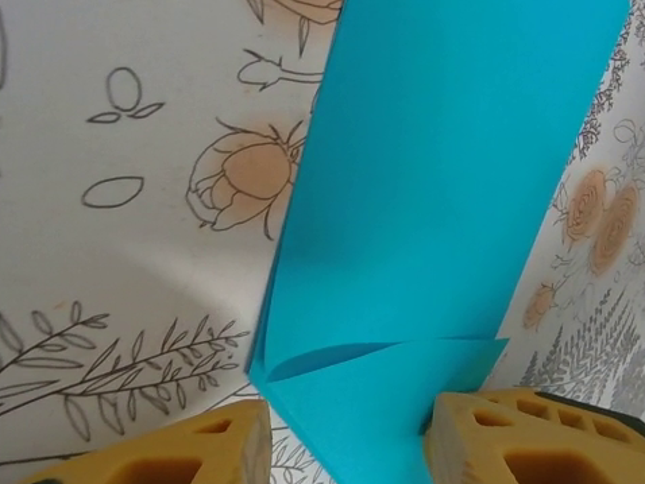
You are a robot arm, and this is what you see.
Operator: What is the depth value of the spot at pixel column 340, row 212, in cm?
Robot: Depth: 10.4 cm.
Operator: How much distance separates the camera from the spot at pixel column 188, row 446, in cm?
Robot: Maybe 7.4 cm.
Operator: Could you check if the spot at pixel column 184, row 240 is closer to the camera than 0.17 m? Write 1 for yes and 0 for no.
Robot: 1
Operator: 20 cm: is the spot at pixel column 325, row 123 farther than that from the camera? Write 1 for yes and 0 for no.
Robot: 0
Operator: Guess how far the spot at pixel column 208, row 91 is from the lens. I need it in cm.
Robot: Roughly 7.7 cm from the viewpoint.
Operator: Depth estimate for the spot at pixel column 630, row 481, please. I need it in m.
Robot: 0.061 m, roughly.
